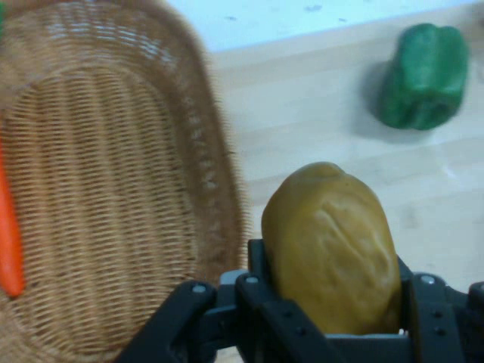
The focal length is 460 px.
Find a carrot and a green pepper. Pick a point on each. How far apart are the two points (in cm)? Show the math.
Carrot: at (10, 234), depth: about 35.9 cm
Green pepper: at (423, 76), depth: about 37.7 cm
Offset in the image plane: about 35.3 cm
Depth offset = 37.7 - 35.9 = 1.8 cm
Straight-line distance = sqrt(offset in the image plane^2 + depth offset^2) = sqrt(35.3^2 + 1.8^2) = 35.3 cm
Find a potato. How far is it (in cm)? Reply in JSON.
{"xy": [333, 243], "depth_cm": 13.9}
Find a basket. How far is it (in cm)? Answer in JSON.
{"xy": [113, 189], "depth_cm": 39.4}
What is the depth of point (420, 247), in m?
0.39
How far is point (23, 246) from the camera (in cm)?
37.5
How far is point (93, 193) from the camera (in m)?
0.39
